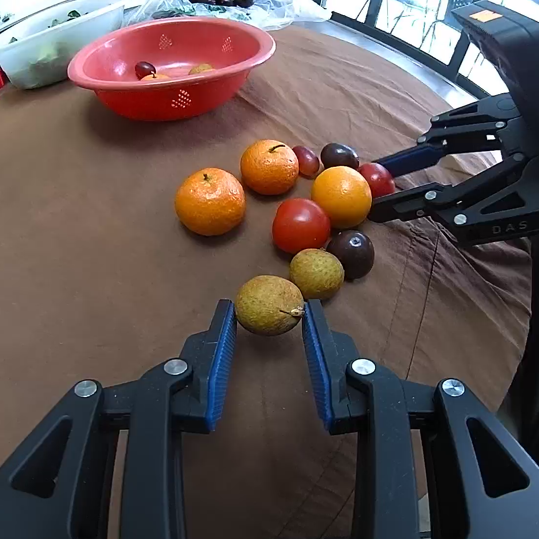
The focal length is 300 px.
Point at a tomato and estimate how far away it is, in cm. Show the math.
Position in the image: (300, 225)
Edges: (272, 226), (330, 226)
Size in pixels = 330 − 272 = 58 px
Actual size ≈ 3.3 cm
Depth = focal length × actual size ÷ size in pixels = 300 × 3.3 ÷ 58 = 17.1 cm
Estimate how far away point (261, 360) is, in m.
0.14
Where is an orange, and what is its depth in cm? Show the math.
Position in the image: (210, 199)
Edges: (180, 219), (241, 185)
Size in pixels = √((241 − 180)² + (219 − 185)²) = 70 px
Actual size ≈ 4.0 cm
Depth = focal length × actual size ÷ size in pixels = 300 × 4.0 ÷ 70 = 17.1 cm
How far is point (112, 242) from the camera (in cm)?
17.2
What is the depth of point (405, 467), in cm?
4.2
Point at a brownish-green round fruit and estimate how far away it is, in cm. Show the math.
Position in the image: (268, 304)
Edges: (234, 305), (303, 305)
Size in pixels = 303 − 234 = 69 px
Actual size ≈ 2.7 cm
Depth = focal length × actual size ÷ size in pixels = 300 × 2.7 ÷ 69 = 11.7 cm
